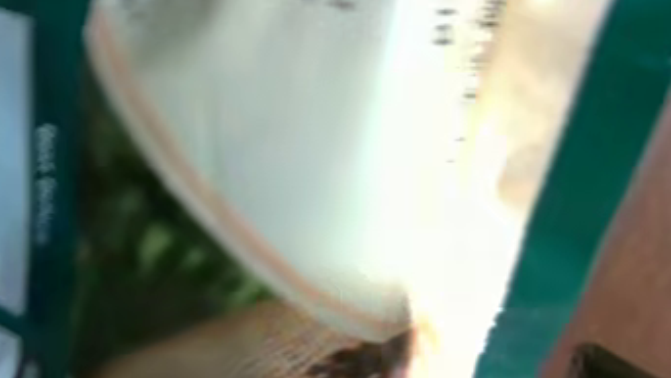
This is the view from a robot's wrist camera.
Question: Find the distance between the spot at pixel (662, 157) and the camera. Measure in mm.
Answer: 201 mm

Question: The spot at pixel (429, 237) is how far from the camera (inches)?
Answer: 4.5 in

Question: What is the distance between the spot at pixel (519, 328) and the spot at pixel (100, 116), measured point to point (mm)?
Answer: 110 mm

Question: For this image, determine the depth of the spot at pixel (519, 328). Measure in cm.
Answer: 16.0 cm

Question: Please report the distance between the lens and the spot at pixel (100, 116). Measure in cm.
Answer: 10.0 cm

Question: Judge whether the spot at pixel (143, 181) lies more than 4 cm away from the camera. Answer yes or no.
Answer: Yes

